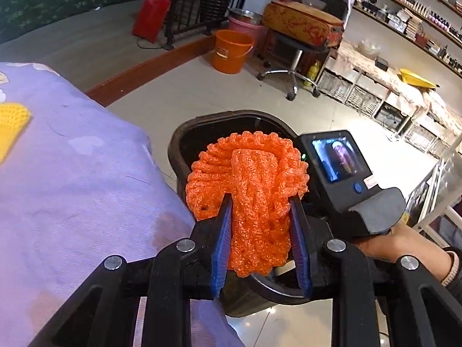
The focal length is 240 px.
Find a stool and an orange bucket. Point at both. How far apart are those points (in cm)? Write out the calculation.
Stool: at (280, 37), depth ≈ 152.5 cm
Orange bucket: at (234, 46), depth ≈ 157.4 cm
Offset across the image ≈ 31.7 cm
Depth offset = 157.4 - 152.5 = 4.9 cm
Total distance = sqrt(offset across the image^2 + depth offset^2) = sqrt(31.7^2 + 4.9^2) = 32.1 cm
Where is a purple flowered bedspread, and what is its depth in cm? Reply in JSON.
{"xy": [79, 191], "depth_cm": 16.9}
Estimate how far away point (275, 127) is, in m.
0.417
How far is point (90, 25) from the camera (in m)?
1.463
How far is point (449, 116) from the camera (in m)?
1.631
